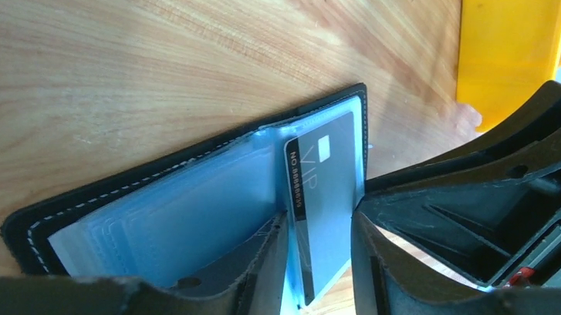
Query: If the stitched black cover @ (x=38, y=220) were pushed sideways toward the image's middle, would it go left or right?
Result: right
Query: If the robot grabbed at the view's centre and missed the stitched black cover @ (x=38, y=220), on which side of the stitched black cover @ (x=38, y=220) did that attempt land, left or right?
Result: right
Query: If the left and right halves of the photo were swapped, would the yellow bin @ (x=518, y=24) end up in the right half?
Result: no
Query: If the arm reached for the image centre instead of the yellow bin @ (x=518, y=24), which way would it need to shift to reach the yellow bin @ (x=518, y=24), left or right?
Result: right
